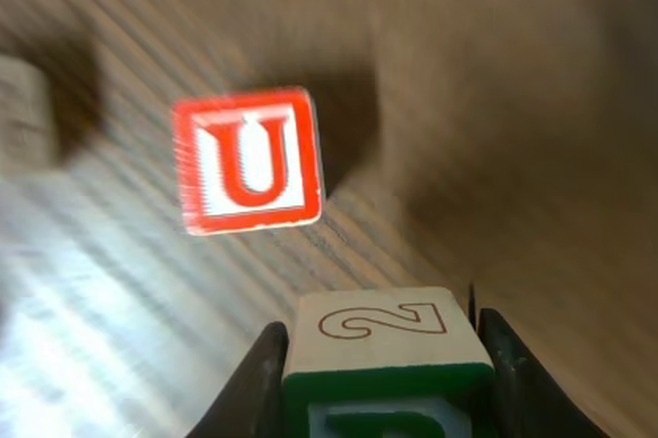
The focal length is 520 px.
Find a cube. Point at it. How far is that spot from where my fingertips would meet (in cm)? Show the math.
Where the fingertips would meet: pixel (369, 363), depth: about 9.5 cm
Cube: pixel (386, 372), depth: about 7.2 cm
Forward = object depth - fingertip depth = 7.2 - 9.5 = -2.3 cm
Right of the fingertips: about 0.3 cm
Down from the fingertips: about -0.7 cm
Straight-line distance = sqrt(forward^2 + right^2 + down^2) = sqrt((-2.3)^2 + 0.3^2 + (-0.7)^2) = 2.4 cm
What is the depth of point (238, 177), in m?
0.115
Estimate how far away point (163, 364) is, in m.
0.146
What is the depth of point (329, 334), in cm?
8.3
